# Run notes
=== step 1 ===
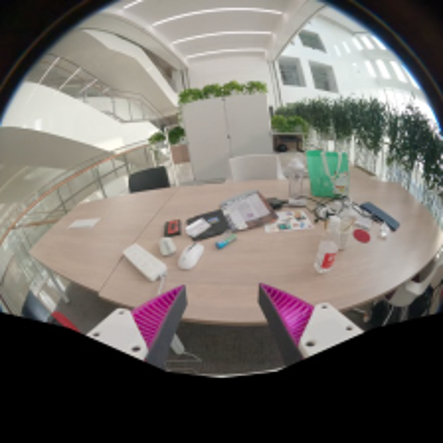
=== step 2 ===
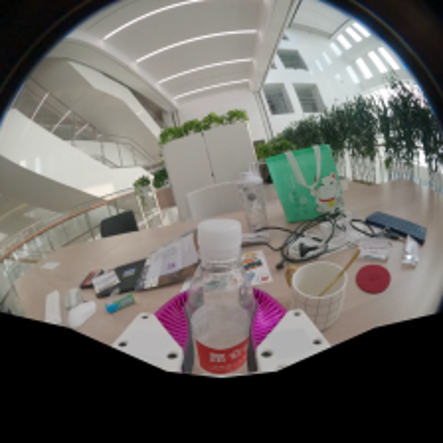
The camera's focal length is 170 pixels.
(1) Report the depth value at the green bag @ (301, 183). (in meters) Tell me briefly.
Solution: I'd estimate 0.580 m.
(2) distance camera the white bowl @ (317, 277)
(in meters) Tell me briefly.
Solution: 0.234 m.
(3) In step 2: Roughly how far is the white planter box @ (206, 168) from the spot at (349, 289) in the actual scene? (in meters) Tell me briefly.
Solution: Best guess: 2.825 m.
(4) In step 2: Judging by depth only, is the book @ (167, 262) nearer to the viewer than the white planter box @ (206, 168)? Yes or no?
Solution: yes
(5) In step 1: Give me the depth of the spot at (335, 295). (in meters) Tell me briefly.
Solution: 0.359 m from the camera.
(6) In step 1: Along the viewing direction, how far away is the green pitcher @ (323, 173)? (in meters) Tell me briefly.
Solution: Roughly 0.823 m from the viewpoint.
